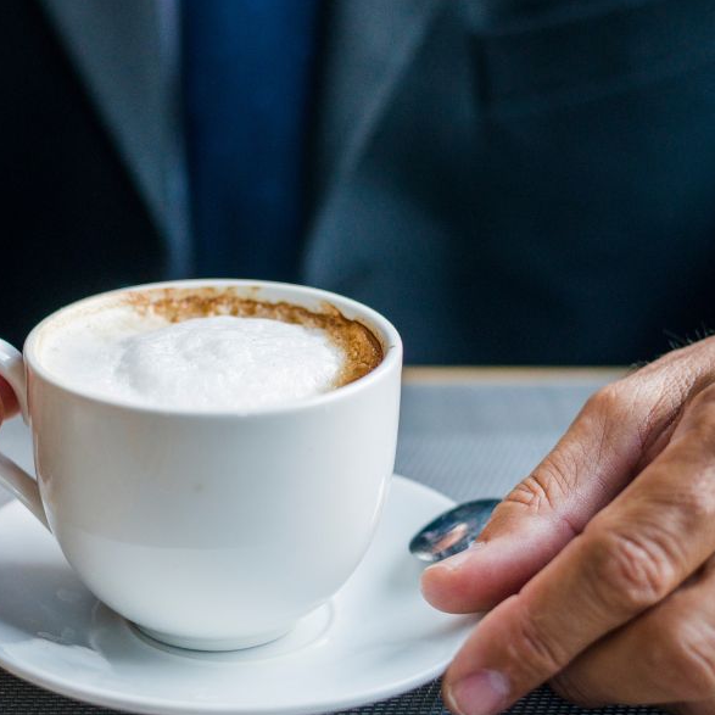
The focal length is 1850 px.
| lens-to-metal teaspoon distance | 0.489 meters |
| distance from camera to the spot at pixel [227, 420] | 0.406 meters |
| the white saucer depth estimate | 0.424 meters |
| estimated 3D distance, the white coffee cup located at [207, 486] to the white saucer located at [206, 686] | 0.047 meters |
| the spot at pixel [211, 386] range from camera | 0.425 meters |
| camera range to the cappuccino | 0.442 meters |
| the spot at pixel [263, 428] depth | 0.409 meters |
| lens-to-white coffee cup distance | 0.415 meters |
